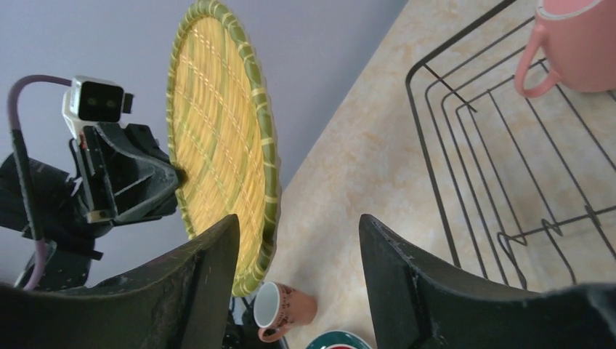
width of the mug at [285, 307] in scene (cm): 8.9
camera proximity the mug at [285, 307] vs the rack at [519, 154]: rack
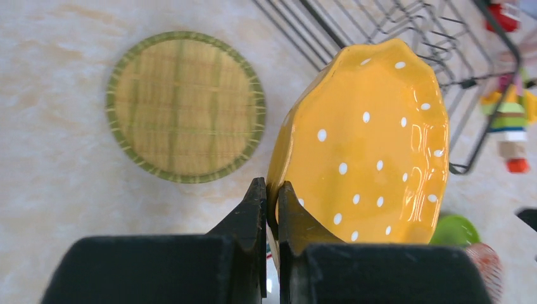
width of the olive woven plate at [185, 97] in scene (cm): 17.8
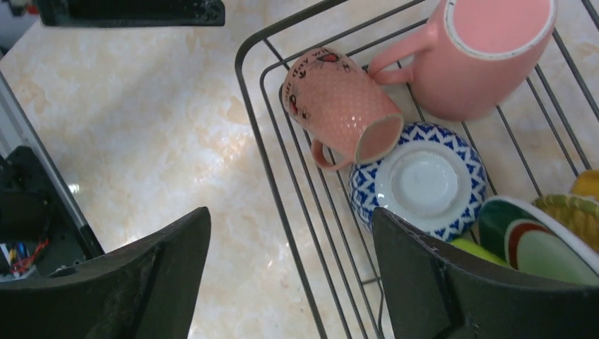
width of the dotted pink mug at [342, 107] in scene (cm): 6.3
